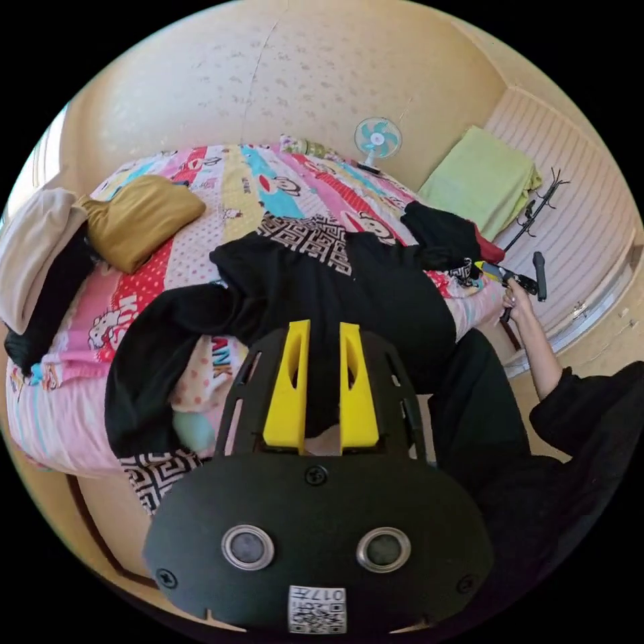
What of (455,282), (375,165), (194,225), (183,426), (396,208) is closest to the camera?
(183,426)

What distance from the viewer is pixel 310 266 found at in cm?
35.2

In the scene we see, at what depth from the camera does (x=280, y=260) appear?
33.2 centimetres

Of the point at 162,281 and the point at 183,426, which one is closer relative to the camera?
the point at 183,426

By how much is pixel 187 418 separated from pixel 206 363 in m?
0.079

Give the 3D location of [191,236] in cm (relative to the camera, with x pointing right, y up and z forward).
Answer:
(-31.5, 21.4, 34.7)

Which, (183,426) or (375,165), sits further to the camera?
(375,165)

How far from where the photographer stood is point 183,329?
0.727 ft

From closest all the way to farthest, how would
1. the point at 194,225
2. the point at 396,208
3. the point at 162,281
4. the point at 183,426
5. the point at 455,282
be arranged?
the point at 183,426 < the point at 162,281 < the point at 194,225 < the point at 455,282 < the point at 396,208

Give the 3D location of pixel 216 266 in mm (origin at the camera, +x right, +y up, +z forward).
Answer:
(-211, 118, 319)

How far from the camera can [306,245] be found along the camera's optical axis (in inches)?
15.19

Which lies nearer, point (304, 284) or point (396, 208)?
point (304, 284)

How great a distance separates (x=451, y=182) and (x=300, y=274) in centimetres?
250.7

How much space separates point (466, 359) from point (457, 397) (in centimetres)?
11.9

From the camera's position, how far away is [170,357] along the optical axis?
0.637 ft

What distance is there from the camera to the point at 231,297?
26.7cm

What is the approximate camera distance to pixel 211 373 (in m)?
0.212

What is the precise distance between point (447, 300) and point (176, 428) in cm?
66.8

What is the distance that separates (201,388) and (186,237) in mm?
367

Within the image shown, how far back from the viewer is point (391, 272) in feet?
1.444

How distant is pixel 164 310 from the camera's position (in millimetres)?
201

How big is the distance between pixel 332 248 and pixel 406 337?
259 millimetres

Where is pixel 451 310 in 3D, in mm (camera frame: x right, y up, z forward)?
(360, 49, 475)
